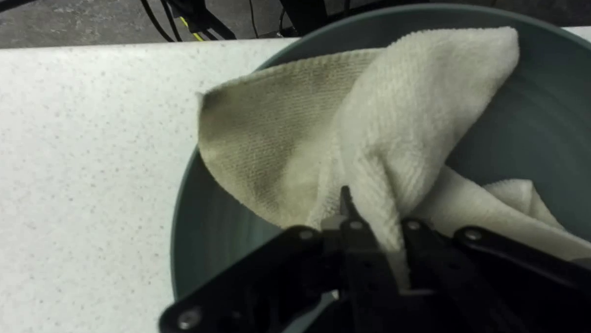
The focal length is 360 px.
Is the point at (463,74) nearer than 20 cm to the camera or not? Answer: Yep.
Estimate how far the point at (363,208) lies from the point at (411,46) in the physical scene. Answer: About 7.7 cm.
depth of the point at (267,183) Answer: About 19.9 cm.
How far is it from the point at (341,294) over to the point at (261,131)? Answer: About 9.9 cm.
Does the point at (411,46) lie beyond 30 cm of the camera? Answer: Nope.
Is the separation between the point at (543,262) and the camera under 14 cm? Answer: Yep.
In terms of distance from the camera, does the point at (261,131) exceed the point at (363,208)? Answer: Yep.
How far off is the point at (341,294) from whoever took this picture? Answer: About 11.9 cm.
